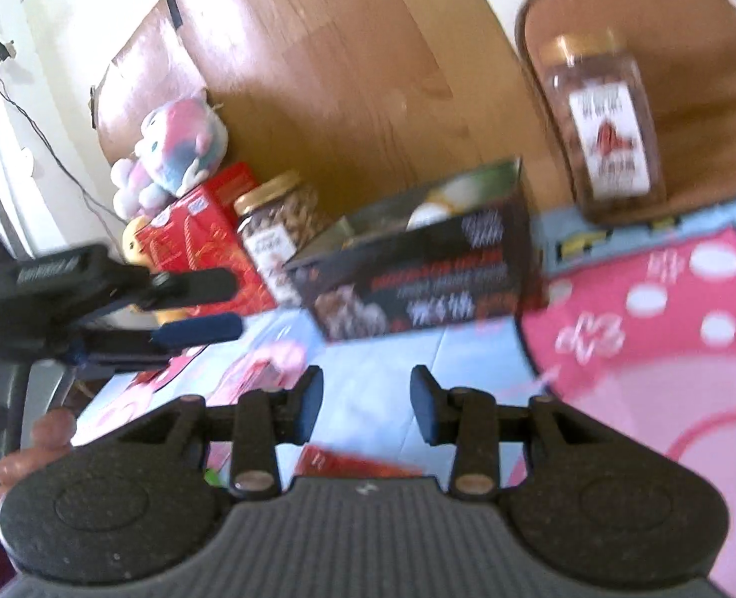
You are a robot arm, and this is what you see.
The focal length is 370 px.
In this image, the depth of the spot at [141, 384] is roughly 45cm.
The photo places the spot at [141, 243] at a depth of 49cm.
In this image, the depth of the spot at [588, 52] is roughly 21cm.
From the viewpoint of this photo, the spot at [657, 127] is 27cm away.
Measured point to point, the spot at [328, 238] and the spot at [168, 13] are 46cm apart.
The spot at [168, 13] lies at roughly 38cm from the camera.
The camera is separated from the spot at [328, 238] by 36cm.
